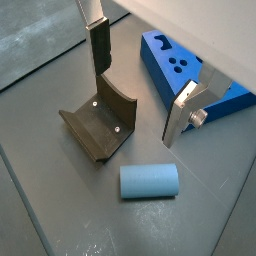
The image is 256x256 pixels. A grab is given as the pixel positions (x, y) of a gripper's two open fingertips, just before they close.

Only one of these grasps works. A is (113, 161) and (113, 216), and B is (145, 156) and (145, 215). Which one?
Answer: B

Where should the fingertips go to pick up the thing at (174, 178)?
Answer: [[146, 163], [150, 206]]

